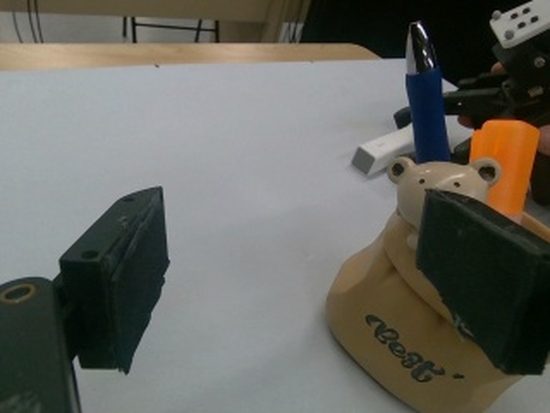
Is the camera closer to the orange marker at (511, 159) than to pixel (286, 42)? yes
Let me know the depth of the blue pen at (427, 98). 5.3 inches
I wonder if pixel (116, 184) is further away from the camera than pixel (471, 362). yes
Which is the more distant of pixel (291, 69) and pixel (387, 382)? pixel (291, 69)
